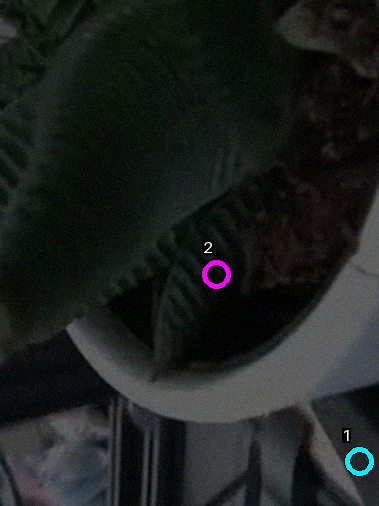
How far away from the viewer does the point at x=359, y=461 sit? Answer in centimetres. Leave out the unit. 8.2
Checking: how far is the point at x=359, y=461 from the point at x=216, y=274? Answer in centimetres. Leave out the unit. 2.7
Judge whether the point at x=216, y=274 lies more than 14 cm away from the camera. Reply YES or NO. NO
